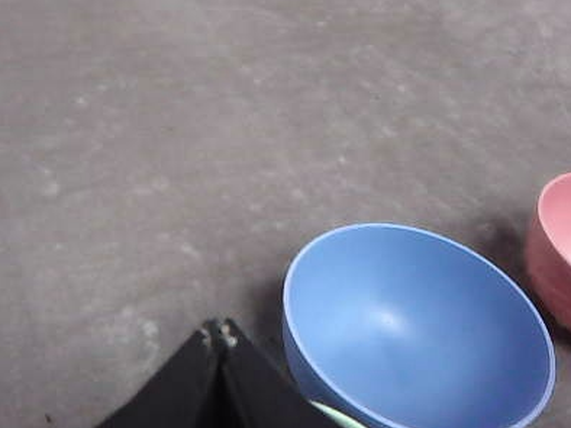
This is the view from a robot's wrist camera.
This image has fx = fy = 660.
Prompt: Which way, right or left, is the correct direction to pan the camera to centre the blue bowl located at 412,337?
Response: right

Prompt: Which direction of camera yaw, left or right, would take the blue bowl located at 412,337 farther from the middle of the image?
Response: left

